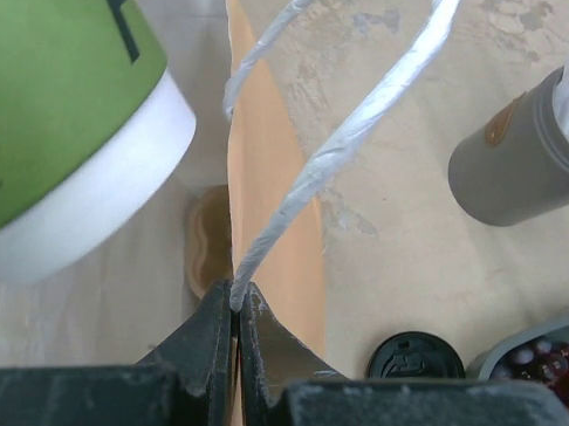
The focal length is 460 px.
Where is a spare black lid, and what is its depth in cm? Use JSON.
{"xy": [417, 359], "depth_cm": 43.3}
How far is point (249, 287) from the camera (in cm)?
13.2
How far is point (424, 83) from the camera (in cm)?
50.8
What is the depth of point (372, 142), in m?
0.490
